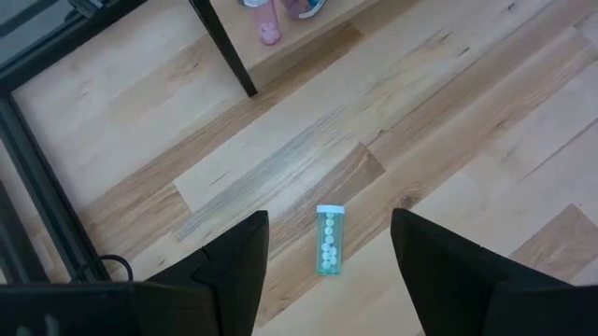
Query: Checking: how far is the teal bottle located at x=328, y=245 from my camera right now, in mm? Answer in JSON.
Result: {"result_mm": 285}
